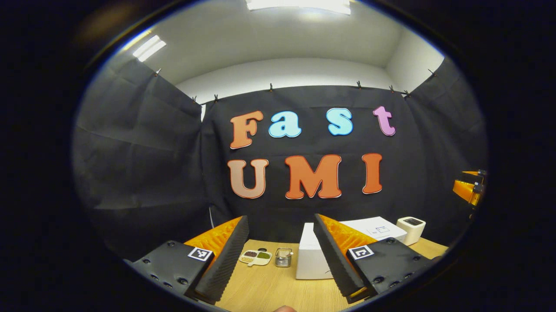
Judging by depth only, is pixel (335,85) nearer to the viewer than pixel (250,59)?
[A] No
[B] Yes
B
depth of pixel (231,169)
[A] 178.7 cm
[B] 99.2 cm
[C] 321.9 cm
B
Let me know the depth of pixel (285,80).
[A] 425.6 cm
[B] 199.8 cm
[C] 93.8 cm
B
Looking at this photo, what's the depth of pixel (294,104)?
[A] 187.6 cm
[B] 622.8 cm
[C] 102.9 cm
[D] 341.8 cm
C
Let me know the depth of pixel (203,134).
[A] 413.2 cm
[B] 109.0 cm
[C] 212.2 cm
B
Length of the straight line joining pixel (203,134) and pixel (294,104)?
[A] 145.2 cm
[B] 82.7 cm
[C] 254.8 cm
B
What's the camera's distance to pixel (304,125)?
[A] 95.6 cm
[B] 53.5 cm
A
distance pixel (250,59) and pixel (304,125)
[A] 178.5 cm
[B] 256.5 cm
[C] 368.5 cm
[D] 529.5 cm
B
